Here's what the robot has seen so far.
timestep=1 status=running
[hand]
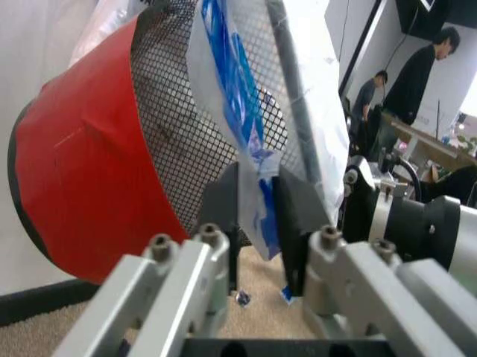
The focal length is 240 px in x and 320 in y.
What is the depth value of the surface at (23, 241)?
39.8 centimetres

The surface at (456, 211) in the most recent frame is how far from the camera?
21.2 centimetres

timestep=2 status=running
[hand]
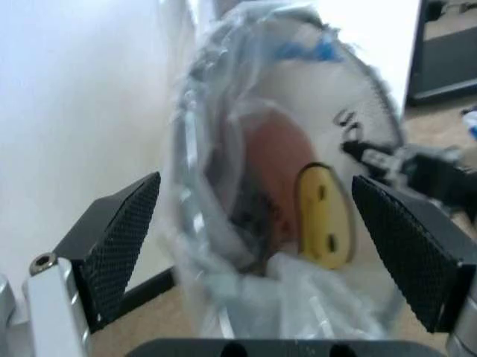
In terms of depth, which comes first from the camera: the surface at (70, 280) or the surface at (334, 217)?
The surface at (70, 280)

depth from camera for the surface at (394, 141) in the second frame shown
24.6 centimetres

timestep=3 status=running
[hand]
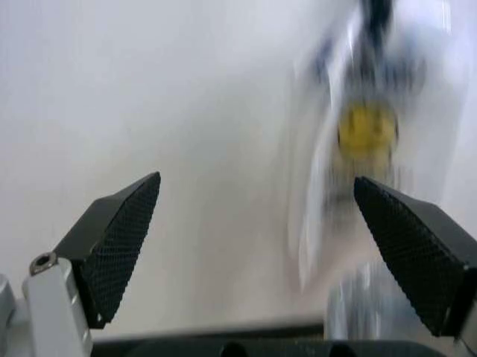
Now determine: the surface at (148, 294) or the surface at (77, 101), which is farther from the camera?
The surface at (148, 294)

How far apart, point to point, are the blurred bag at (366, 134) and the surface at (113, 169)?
49.5 centimetres

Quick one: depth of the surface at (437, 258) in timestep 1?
21.4 centimetres

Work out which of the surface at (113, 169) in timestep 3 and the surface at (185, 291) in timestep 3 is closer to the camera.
The surface at (113, 169) in timestep 3

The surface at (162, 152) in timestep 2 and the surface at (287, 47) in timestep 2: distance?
32.8 centimetres

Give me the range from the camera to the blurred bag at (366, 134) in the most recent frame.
47.3 centimetres

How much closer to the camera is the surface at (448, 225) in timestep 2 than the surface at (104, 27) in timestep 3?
32.0 centimetres

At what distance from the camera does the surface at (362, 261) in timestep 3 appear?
55.0 centimetres

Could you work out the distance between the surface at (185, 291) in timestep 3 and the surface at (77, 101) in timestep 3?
35.8 centimetres

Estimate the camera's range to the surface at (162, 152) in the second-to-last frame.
49.9 centimetres

